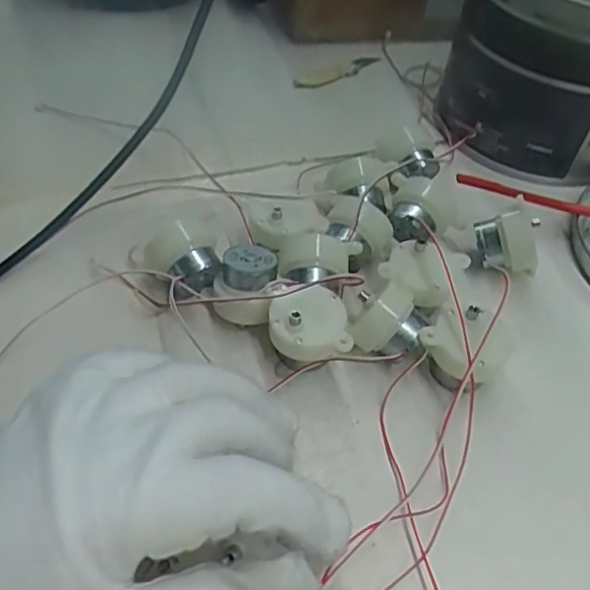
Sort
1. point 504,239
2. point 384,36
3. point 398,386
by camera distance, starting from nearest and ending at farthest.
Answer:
point 398,386 → point 504,239 → point 384,36

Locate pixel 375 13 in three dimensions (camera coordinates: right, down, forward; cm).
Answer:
(6.0, -20.7, 44.9)

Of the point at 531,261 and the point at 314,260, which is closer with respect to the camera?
the point at 314,260

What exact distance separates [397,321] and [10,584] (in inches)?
6.34

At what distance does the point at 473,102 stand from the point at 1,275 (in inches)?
10.79

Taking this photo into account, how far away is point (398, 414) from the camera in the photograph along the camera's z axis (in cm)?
25.3

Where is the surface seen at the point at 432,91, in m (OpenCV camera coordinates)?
(0.095, -0.141, 0.422)

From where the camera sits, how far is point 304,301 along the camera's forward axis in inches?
9.85

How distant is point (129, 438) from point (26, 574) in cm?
4.3

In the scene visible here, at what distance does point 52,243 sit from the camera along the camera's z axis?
11.59 inches

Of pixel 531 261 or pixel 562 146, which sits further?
pixel 562 146

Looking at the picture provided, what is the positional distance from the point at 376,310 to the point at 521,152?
6.86 inches

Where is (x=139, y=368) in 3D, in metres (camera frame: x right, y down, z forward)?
(-0.054, 0.026, 0.214)

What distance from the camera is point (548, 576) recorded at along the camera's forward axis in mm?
215

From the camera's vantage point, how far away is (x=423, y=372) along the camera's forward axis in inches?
10.41

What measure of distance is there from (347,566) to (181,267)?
0.141m

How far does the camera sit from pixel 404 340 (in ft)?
0.831

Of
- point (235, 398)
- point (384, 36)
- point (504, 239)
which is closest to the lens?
point (235, 398)

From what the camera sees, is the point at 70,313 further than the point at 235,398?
Yes

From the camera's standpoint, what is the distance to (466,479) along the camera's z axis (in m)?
0.228

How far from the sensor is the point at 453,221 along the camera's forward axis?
31.3 cm

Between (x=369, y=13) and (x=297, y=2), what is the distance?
0.176ft

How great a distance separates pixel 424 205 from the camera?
308 millimetres
